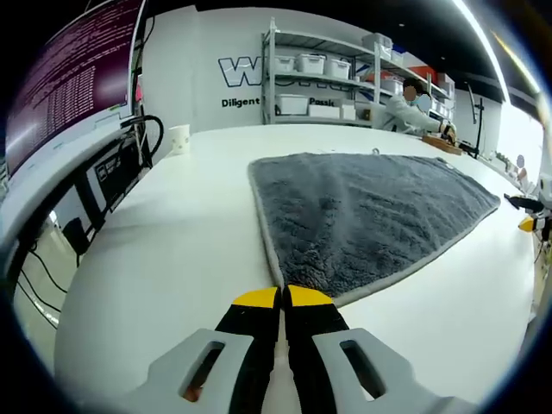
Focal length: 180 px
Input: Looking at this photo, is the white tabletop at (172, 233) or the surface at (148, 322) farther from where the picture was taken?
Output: The white tabletop at (172, 233) sits farther back.
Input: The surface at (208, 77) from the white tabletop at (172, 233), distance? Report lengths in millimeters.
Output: About 2602 millimeters apart.
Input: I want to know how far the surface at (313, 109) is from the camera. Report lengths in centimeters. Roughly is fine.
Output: The camera is 213 centimeters from the surface at (313, 109).
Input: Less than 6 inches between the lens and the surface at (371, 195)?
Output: Nope
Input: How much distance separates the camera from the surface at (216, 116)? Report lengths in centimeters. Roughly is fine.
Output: The camera is 223 centimeters from the surface at (216, 116).
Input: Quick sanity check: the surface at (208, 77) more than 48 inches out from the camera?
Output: Yep
